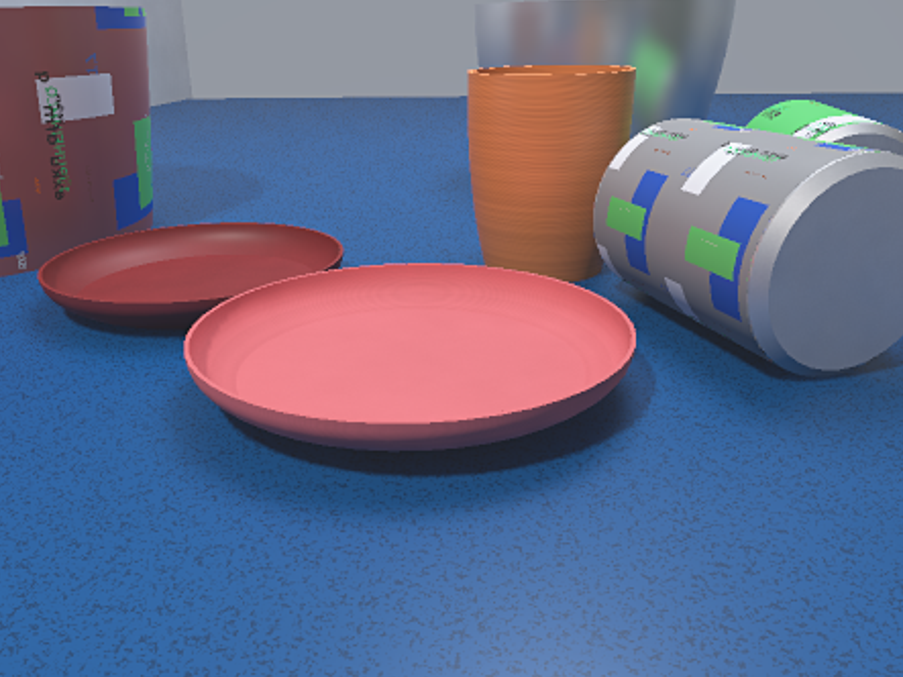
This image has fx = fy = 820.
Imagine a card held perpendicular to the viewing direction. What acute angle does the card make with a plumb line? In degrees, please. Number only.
21
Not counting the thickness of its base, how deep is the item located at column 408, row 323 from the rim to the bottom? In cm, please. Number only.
1.5
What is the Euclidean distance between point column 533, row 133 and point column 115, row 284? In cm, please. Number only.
20.3
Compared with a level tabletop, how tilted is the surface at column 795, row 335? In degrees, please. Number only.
90
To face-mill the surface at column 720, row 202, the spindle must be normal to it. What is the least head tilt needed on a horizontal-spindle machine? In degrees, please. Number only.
31
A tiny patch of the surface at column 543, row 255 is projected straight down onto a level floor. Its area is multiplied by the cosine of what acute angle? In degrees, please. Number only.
79
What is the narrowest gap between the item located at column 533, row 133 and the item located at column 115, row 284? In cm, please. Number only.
6.6
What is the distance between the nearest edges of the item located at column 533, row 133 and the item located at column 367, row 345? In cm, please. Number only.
4.2
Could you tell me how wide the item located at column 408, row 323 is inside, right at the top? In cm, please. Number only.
14.5
